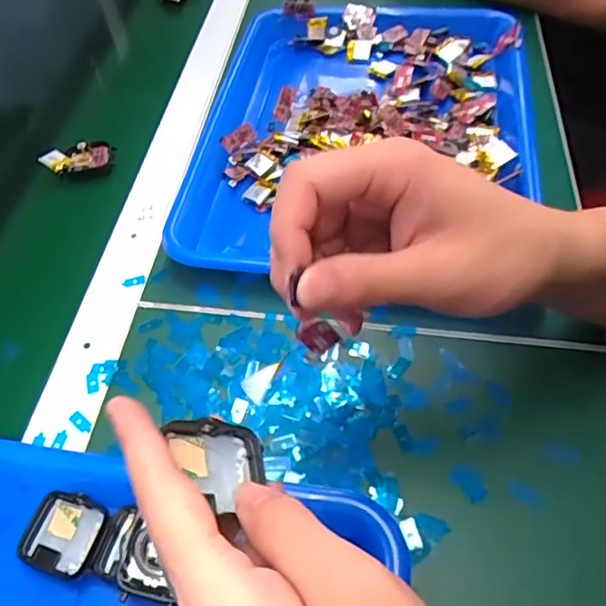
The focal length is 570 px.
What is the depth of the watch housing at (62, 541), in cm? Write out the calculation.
Edge pixels: (78, 495), (47, 573)
Physical size: about 4.4 cm
Size in pixels = sqrt((78 - 47)^2 + (573 - 495)^2) = 84 px
Depth = focal length * physical size / size in pixels = 570 * 4.4 / 84 = 29.9 cm
